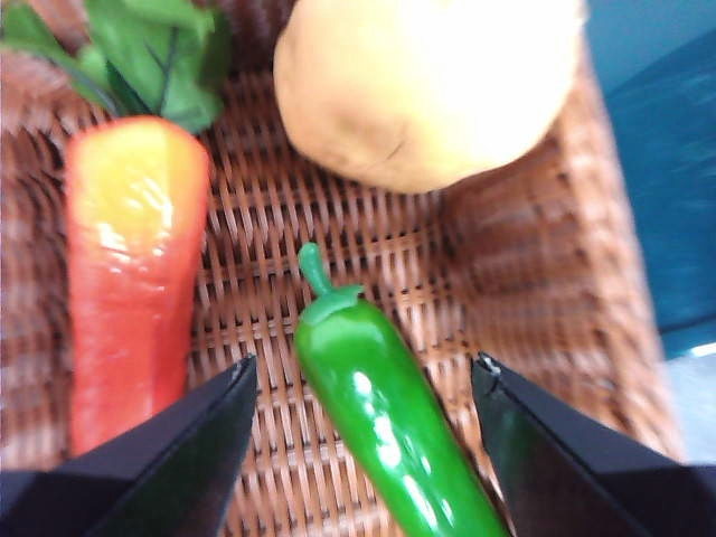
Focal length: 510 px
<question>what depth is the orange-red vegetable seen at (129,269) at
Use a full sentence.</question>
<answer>The orange-red vegetable seen at (129,269) is at a depth of 5.6 in.</answer>
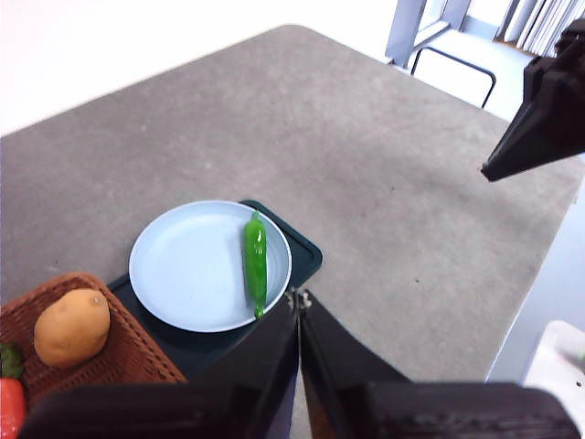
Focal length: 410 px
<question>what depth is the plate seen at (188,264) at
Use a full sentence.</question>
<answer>The plate seen at (188,264) is at a depth of 21.7 in.</answer>
